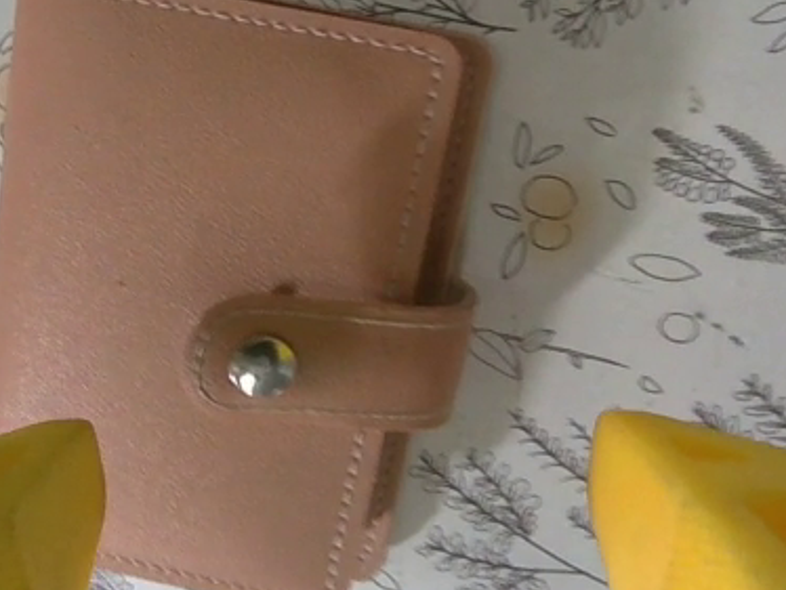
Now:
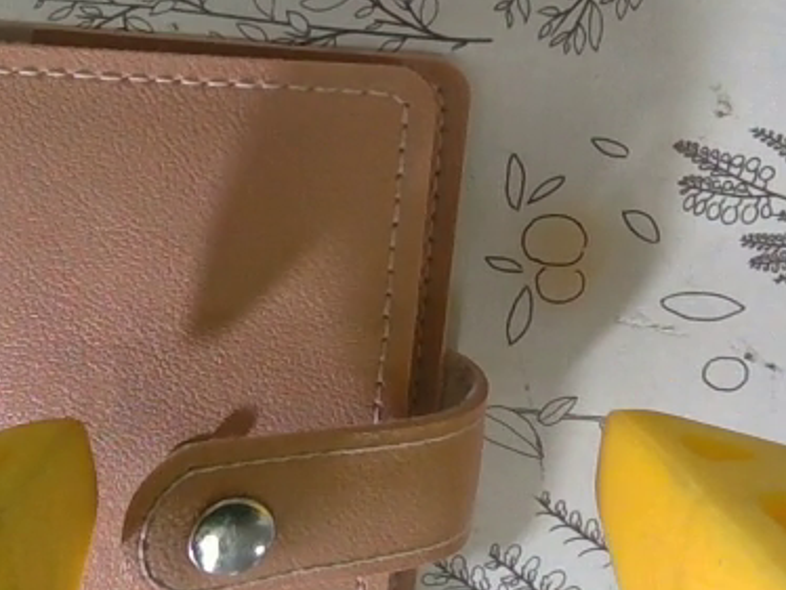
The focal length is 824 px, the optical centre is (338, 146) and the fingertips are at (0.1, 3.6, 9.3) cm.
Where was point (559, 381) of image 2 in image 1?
[541, 315]
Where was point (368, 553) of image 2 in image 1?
[366, 408]
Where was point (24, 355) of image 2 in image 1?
[128, 219]
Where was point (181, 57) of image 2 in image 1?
[276, 8]
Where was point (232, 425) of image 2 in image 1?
[274, 292]
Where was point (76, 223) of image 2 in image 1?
[183, 122]
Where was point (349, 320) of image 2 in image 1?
[374, 223]
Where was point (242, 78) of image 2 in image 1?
[319, 28]
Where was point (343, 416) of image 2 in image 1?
[360, 297]
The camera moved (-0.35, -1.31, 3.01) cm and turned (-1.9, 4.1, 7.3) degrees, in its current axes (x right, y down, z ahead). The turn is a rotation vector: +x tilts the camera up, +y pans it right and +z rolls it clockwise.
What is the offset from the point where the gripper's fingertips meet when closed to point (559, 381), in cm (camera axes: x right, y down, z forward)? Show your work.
In image 1: (541, 315)
Lens distortion: small
Without the rotation = (541, 315) rotated by (1.9, -4.1, -7.3) degrees = (496, 262)
Parallax in y = 262 - 381 = -119 px
Pixels from centre = 262 - 146 = 116 px
Depth = (focal length * move down - pixels from centre * move ahead) / parallax = (824 * (-1.31) - 116 * 3.01) / (-119) = (-1079.44 - 349.16) / (-119) = -1428.6 / (-119) = 12.0 cm
Right of the camera = (x - centre x) * depth / focal length = (559 - 338) * 12.0 / 824 = 3.2 cm
Down from the camera = (y - centre y) * depth / focal length = (381 - 146) * 12.0 / 824 = 3.4 cm
Offset = (right, down, depth) - fingertips = (3.2, 3.4, 12.0) - (0.1, 3.6, 9.3) = (3.1, -0.2, 2.7) cm
Would closing now pinch that exact spot? no
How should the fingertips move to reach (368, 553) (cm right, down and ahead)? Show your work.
In image 1: (366, 408)
Lens distortion: small
Without the rotation = (366, 408) rotated by (1.9, -4.1, -7.3) degrees = (338, 376)
Parallax in y = 376 - 553 = -177 px
Pixels from centre = 376 - 146 = 230 px
Depth = (focal length * move down - pixels from centre * move ahead) / parallax = (824 * (-1.31) - 230 * 3.01) / (-177) = (-1079.44 - 692.3) / (-177) = -1771.74 / (-177) = 10.0 cm
Right of the camera = (x - centre x) * depth / focal length = (368 - 338) * 10.0 / 824 = 0.4 cm
Down from the camera = (y - centre y) * depth / focal length = (553 - 146) * 10.0 / 824 = 4.9 cm
Offset = (right, down, depth) - fingertips = (0.4, 4.9, 10.0) - (0.1, 3.6, 9.3) = (0.3, 1.3, 0.7) cm
Would closing now pinch that exact spot? maybe
